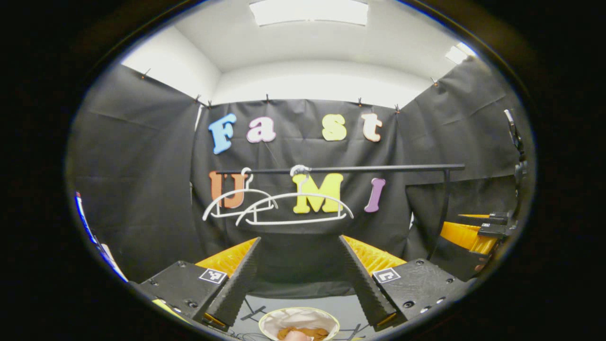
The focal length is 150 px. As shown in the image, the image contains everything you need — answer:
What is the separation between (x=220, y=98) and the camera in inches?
62.25

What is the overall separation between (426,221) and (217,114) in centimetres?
179.5

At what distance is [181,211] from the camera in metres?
0.739

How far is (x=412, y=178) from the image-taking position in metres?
0.863

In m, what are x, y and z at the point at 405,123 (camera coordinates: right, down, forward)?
(0.718, -0.406, 0.876)

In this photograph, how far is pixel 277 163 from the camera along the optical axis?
981 millimetres

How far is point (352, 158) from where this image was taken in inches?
38.25

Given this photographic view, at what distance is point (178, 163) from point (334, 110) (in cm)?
117.3

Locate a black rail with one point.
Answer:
(378, 168)

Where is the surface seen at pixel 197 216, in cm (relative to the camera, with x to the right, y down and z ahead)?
(-81.6, 36.7, 88.7)

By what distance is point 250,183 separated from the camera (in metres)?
0.949

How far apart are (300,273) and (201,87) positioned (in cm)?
266.9

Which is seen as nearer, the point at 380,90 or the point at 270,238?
the point at 270,238

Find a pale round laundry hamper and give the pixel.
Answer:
(265,321)

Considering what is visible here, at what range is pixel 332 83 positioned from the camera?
1401 mm

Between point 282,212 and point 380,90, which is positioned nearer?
point 282,212

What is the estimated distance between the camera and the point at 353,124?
3.262 ft

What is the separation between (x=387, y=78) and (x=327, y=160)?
1.489m
